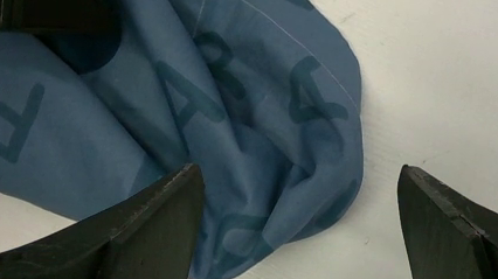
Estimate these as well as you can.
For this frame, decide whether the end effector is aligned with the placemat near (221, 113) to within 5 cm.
No.
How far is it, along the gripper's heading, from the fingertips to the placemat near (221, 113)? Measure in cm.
9.8 cm.
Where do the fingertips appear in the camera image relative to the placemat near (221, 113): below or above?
Below.
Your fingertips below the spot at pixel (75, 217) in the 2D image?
No.
